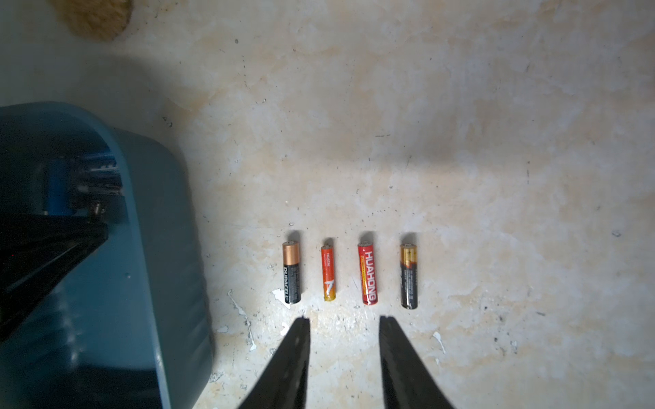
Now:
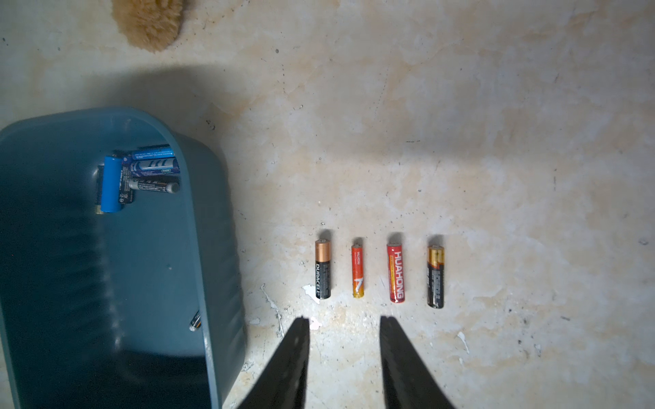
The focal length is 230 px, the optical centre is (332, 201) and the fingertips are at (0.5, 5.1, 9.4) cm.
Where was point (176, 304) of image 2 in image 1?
[136, 314]
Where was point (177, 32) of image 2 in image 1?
[125, 21]
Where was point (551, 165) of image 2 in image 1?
[524, 157]
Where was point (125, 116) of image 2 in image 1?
[56, 111]
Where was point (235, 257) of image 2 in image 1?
[198, 263]
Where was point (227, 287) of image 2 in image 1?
[188, 294]
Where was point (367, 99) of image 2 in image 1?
[333, 91]
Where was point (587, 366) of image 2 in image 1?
[563, 361]
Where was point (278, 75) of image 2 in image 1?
[239, 67]
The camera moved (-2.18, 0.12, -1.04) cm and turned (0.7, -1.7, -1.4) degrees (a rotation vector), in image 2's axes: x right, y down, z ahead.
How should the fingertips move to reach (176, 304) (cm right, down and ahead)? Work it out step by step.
In image 1: (136, 314)
Lens distortion: small
Without the rotation = (136, 314) rotated by (-0.7, 1.7, 1.4) degrees = (144, 310)
Shift in x = 144 - 176 = -32 px
Pixels from centre = 144 - 332 = -188 px
Depth = (focal length * move right - pixels from centre * move ahead) / shift = (230 * (-2.18) - (-188) * (-1.04)) / (-32) = (-501.4 - 195.52) / (-32) = -696.92 / (-32) = 21.8 cm
Right of the camera: about -14.8 cm
Down from the camera: about 9.1 cm
From the fingertips = (right, down, depth) - fingertips = (-14.8, 9.1, 21.8) - (0.5, 5.1, 9.4) = (-15.3, 4.0, 12.4) cm
Would the fingertips close on that exact spot? no
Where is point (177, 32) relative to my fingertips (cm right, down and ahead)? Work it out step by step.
In image 1: (125, 21)
Lens distortion: small
Without the rotation = (125, 21) rotated by (-0.7, 1.7, 1.4) degrees = (143, 25)
Shift in x = 143 - 177 = -34 px
Pixels from centre = 143 - 332 = -189 px
Depth = (focal length * move right - pixels from centre * move ahead) / shift = (230 * (-2.18) - (-189) * (-1.04)) / (-34) = (-501.4 - 196.56) / (-34) = -697.96 / (-34) = 20.5 cm
Right of the camera: about -14.0 cm
Down from the camera: about -14.1 cm
From the fingertips = (right, down, depth) - fingertips = (-14.0, -14.1, 20.5) - (0.5, 5.1, 9.4) = (-14.5, -19.2, 11.1) cm
Would the fingertips close on that exact spot? no
